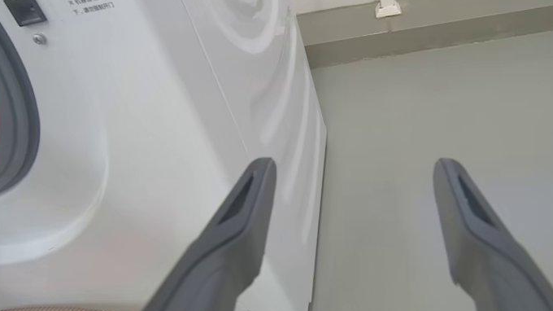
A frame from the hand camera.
* **which farther the point at (x=92, y=111) or the point at (x=262, y=40):** The point at (x=262, y=40).
* **the point at (x=457, y=82) camera range:** 820 mm.
* **true distance the point at (x=168, y=207) to the point at (x=92, y=111):** 104 mm.
